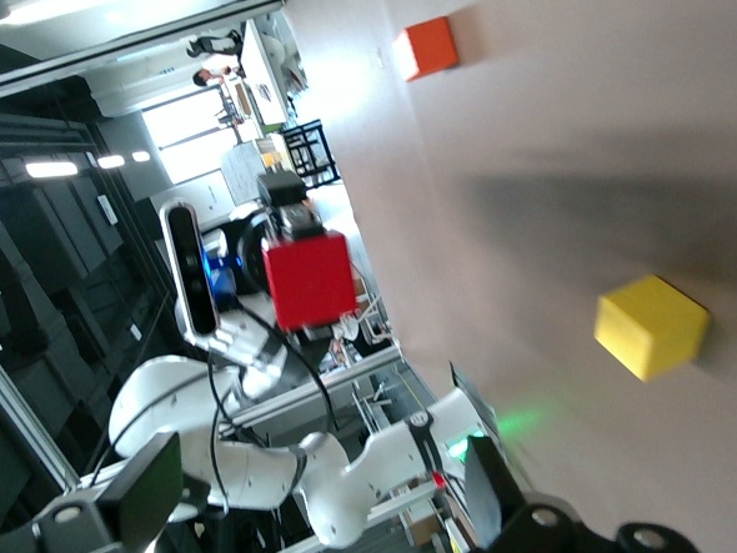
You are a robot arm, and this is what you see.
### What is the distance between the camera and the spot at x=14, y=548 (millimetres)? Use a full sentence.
Looking through the camera, the spot at x=14, y=548 is about 101 millimetres away.

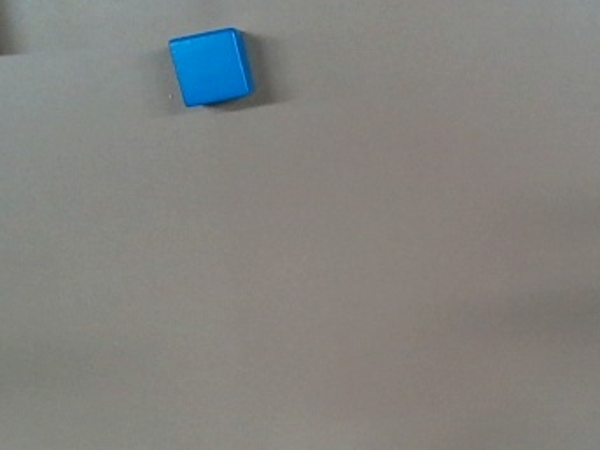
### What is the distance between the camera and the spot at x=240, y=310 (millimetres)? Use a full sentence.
Looking through the camera, the spot at x=240, y=310 is about 616 millimetres away.

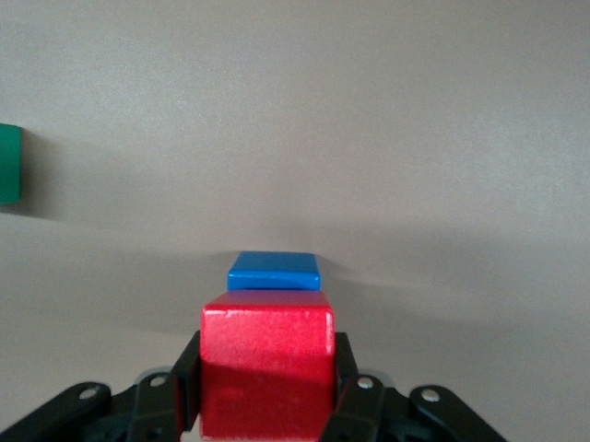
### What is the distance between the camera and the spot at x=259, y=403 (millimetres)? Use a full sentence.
Looking through the camera, the spot at x=259, y=403 is about 130 millimetres away.

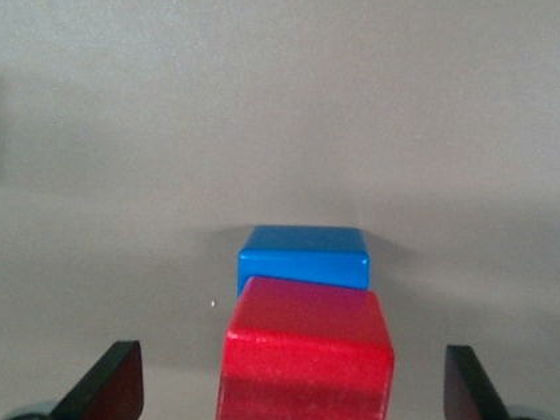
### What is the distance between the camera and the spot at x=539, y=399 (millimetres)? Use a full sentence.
Looking through the camera, the spot at x=539, y=399 is about 247 millimetres away.

